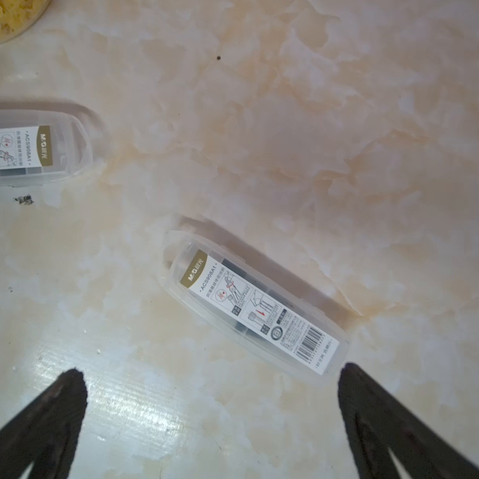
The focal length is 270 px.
> I want to know the distance between the gripper fingertips and the white label @ (217, 285). I need it in meters. Roughly is fine. Format: JSON
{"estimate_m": 0.09}
